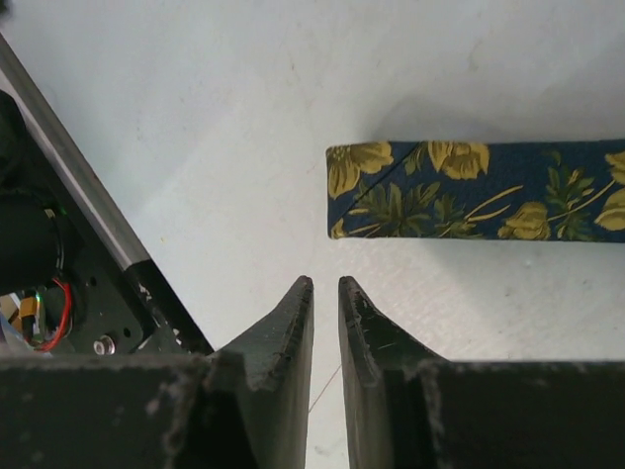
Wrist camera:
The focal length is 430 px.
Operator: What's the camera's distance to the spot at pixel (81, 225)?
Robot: Close to 27.6 centimeters.
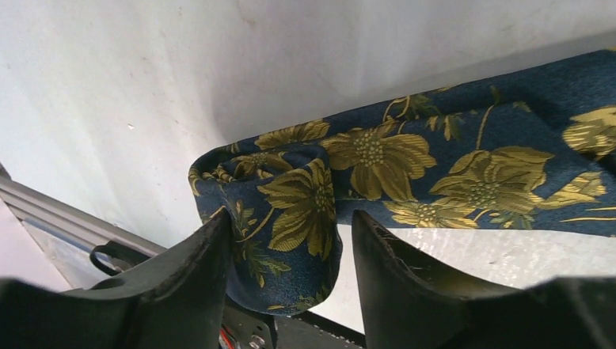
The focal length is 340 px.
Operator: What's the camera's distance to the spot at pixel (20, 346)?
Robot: Close to 3.7 centimeters.
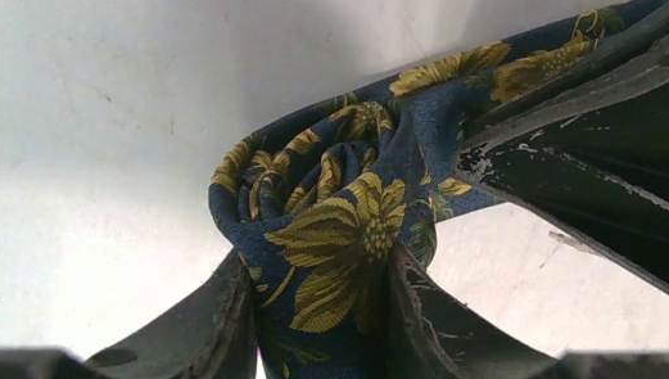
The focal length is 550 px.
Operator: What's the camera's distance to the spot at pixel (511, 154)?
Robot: Close to 16.4 centimeters.
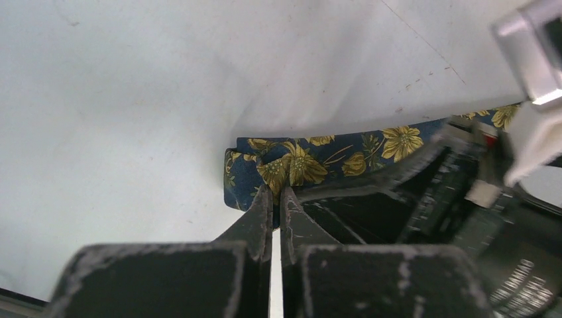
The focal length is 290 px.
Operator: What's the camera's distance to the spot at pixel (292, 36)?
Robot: Close to 20.0 centimeters.
